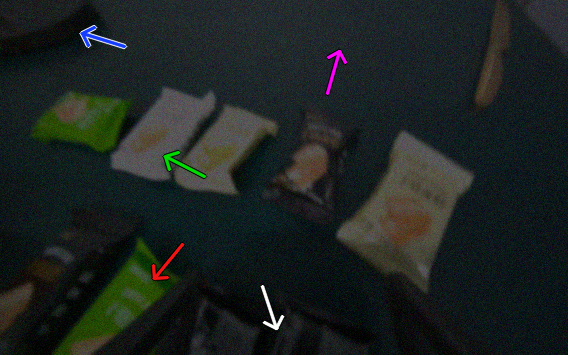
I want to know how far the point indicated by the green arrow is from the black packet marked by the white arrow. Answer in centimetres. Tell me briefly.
My estimate is 14.1 centimeters.
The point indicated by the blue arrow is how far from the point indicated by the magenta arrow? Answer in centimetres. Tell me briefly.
Roughly 37.5 centimeters in a straight line.
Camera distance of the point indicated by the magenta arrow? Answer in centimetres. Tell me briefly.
25.9 centimeters, roughly.
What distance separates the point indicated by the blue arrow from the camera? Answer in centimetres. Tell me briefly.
29.4 centimeters, roughly.
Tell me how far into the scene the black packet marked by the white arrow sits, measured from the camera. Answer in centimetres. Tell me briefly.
Maybe 10.1 centimeters.
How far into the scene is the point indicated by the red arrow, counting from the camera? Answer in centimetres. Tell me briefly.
The depth is 11.6 centimeters.
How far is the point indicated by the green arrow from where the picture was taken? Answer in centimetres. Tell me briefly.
Looks like 16.1 centimeters.
